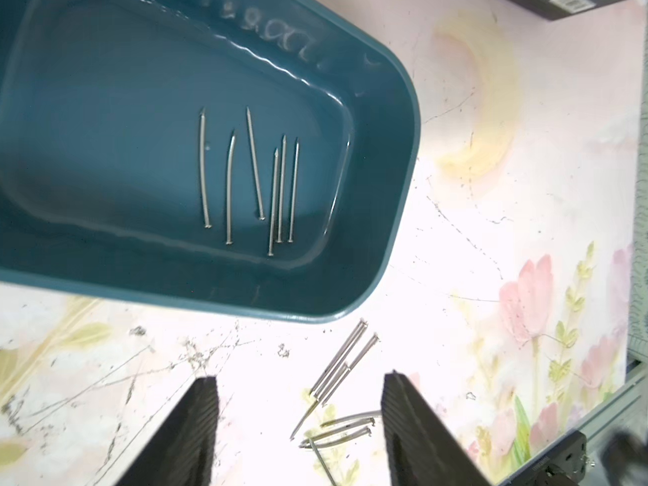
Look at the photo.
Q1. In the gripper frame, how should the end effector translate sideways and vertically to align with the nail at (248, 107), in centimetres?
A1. left 3.6 centimetres; up 3.8 centimetres

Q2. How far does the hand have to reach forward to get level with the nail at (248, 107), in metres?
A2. about 0.178 metres

